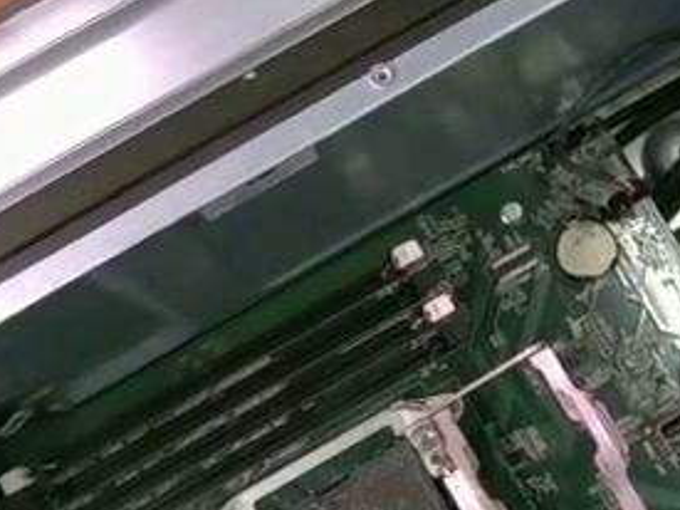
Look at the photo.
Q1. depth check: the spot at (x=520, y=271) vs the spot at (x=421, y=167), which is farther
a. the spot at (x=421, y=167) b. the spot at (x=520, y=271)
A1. b

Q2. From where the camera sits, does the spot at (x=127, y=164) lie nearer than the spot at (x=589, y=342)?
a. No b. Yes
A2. b

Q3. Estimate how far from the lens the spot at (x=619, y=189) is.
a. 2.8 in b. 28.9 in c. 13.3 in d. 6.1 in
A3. c

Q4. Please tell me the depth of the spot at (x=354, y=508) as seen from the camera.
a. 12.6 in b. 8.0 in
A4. a

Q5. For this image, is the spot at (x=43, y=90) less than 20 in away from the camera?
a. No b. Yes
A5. b

